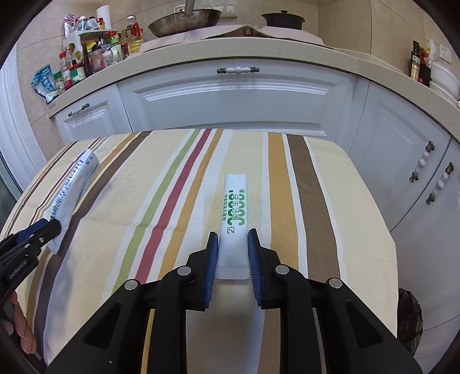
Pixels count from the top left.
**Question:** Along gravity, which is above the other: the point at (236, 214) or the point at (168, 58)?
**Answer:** the point at (168, 58)

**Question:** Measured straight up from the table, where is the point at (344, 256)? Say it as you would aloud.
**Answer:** zero centimetres

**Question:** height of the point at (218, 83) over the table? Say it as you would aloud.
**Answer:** four centimetres

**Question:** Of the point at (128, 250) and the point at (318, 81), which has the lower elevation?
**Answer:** the point at (128, 250)

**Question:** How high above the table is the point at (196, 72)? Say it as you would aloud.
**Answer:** eight centimetres

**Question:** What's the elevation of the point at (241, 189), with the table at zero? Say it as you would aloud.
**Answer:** three centimetres

